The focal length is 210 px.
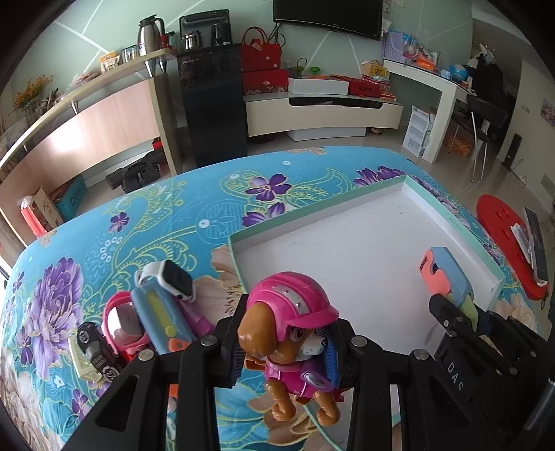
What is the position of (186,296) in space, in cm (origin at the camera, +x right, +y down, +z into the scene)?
(-9.0, 4.9, 18.3)

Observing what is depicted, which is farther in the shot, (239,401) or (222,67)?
(222,67)

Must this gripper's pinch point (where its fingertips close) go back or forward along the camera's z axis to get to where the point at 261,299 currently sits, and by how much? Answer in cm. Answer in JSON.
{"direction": "back", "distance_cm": 4.6}

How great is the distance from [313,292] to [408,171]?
0.40 m

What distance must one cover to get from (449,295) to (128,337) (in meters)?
0.29

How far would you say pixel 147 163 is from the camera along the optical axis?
2.742ft

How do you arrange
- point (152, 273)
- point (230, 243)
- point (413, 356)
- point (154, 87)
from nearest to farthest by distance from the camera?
1. point (413, 356)
2. point (152, 273)
3. point (230, 243)
4. point (154, 87)

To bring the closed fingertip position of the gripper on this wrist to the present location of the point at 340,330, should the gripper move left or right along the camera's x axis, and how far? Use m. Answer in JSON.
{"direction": "right", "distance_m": 0.026}

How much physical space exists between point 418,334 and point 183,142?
1551 millimetres

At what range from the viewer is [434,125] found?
1119 mm

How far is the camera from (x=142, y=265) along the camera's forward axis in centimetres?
22.9

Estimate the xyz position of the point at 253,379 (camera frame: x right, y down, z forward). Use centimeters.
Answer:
(-2.5, 11.6, 15.7)

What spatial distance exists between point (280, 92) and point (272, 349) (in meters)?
1.47

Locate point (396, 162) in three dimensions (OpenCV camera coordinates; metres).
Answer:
(0.243, -0.174, 0.381)

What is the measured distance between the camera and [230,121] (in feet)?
3.38

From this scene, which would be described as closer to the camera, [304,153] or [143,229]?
[143,229]

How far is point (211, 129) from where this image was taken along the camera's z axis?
1.03 metres

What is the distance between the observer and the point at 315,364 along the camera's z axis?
0.09m

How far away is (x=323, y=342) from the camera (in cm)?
8.4

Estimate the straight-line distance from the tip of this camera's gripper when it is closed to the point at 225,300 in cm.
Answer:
9.7

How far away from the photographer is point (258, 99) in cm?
101.5

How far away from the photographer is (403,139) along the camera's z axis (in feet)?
4.68

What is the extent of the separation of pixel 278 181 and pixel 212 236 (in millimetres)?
134

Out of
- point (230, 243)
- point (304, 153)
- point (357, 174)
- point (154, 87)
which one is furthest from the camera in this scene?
point (154, 87)

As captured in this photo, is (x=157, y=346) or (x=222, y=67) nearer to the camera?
(x=157, y=346)

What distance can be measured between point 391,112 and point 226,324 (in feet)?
6.28

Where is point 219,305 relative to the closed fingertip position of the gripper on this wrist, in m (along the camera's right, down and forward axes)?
(-0.062, 0.027, 0.072)
